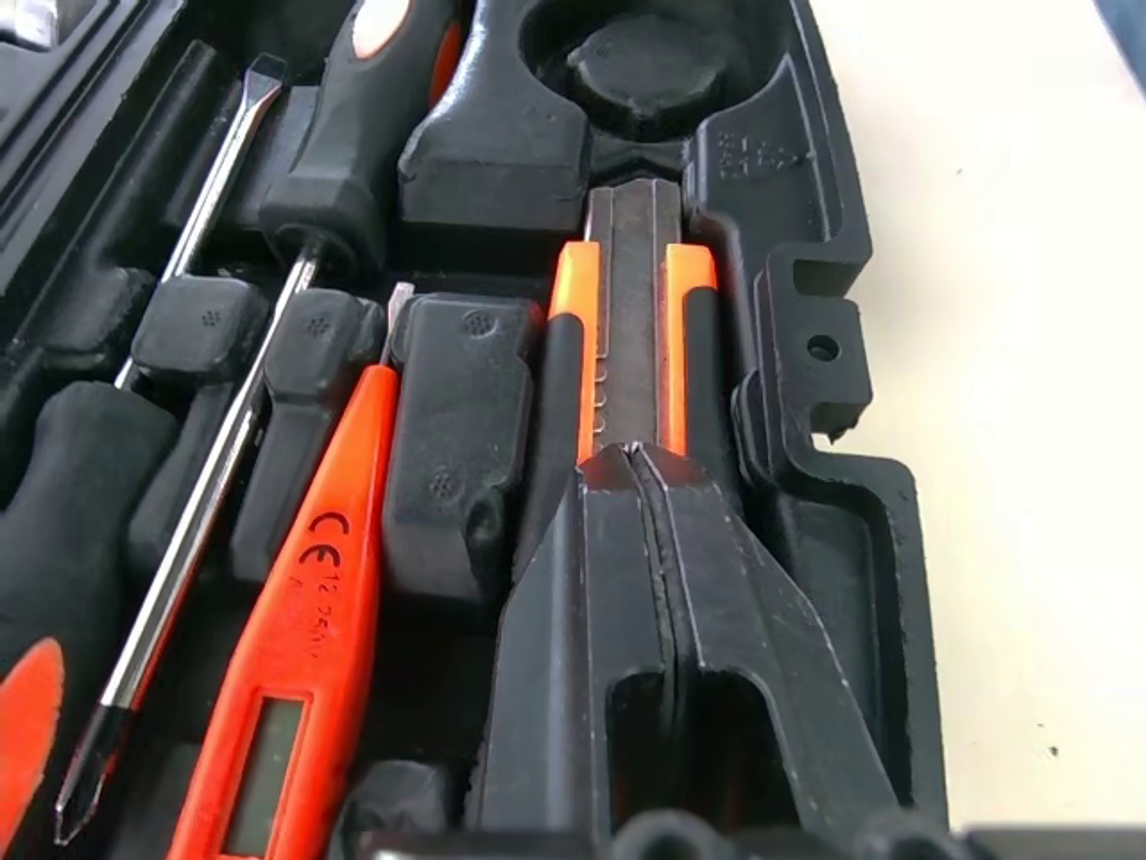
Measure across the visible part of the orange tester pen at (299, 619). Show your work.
Physical span ≈ 1.5 cm
Endpoints: (254, 605), (375, 644)
Span in pixels = √((375 - 254)² + (644 - 605)²) = 127 px
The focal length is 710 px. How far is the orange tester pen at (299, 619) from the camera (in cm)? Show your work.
Depth = focal length × physical span / span in pixels = 710 × 1.5 / 127 = 8.4 cm
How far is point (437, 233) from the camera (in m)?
0.124
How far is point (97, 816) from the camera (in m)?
0.086
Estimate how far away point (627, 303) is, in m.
0.113
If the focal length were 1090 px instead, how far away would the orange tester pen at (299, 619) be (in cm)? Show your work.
Depth = focal length × physical span / span in pixels = 1090 × 1.5 / 127 = 12.9 cm
